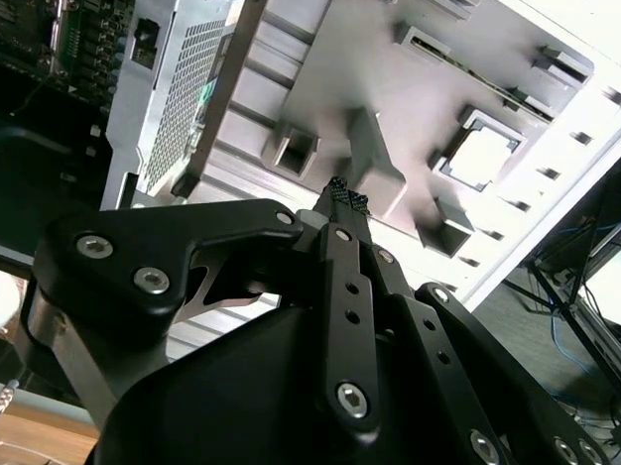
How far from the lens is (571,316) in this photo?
41.79 inches

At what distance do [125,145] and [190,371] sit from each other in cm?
17.1

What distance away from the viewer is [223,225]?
97 mm

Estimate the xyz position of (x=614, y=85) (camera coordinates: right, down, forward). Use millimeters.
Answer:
(259, -125, 331)

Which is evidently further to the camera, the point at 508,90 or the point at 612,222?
the point at 612,222

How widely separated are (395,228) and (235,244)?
1.099 ft

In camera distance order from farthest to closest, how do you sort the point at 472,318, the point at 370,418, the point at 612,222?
the point at 612,222 → the point at 472,318 → the point at 370,418

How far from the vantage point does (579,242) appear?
130.8 centimetres

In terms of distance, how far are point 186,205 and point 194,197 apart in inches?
12.59

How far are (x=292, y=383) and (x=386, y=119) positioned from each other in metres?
0.314

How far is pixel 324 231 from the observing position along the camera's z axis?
11.8cm

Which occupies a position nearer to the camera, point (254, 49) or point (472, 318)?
point (472, 318)

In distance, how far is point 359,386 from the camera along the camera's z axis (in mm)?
67

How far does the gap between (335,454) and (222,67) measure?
1.046ft

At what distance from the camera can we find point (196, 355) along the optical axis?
67 mm

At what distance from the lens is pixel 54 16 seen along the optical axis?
30.0 centimetres

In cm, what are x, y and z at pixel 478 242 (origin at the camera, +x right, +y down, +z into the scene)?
(18.0, 1.1, 42.0)

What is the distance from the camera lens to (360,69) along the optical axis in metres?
0.328

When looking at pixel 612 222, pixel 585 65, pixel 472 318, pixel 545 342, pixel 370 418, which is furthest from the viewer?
pixel 545 342

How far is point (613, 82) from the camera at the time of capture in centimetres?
33.0

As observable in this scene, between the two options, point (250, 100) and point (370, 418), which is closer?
point (370, 418)

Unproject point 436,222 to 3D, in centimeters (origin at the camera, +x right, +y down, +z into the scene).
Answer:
(12.9, -1.0, 40.1)

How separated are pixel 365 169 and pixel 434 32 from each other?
161 mm
